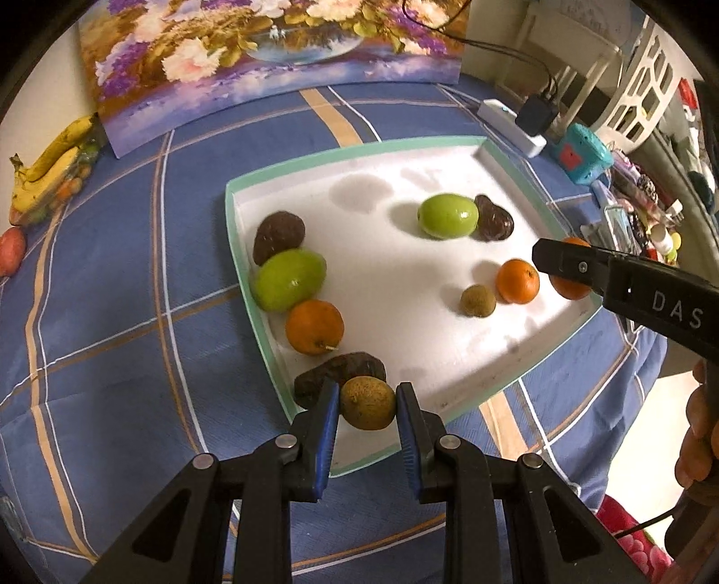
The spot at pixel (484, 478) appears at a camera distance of 5.4 cm.
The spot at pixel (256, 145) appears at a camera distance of 23.9 cm.
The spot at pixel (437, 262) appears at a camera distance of 21.7 cm.
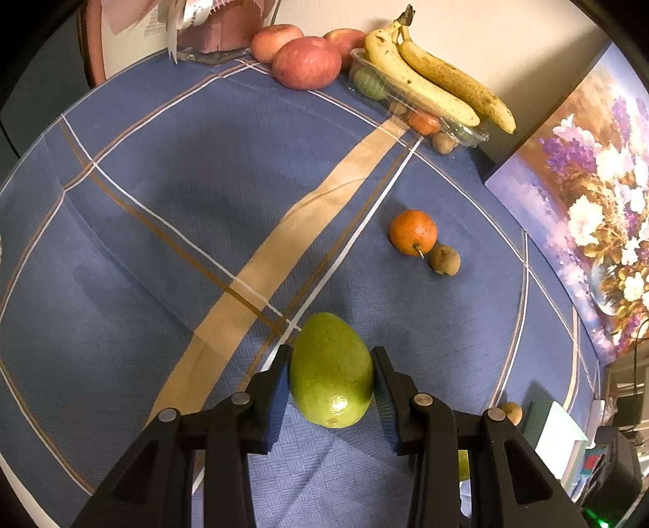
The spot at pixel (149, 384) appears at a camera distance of 11.0 cm.
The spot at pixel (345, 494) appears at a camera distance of 12.3 cm.
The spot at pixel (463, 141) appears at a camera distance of 22.5 cm.
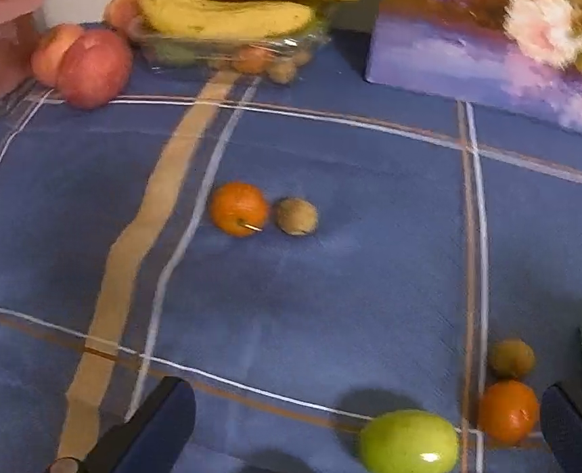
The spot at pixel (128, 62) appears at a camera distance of 35.4 cm.
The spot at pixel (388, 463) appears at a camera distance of 17.2 cm.
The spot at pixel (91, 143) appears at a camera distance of 33.1 cm.
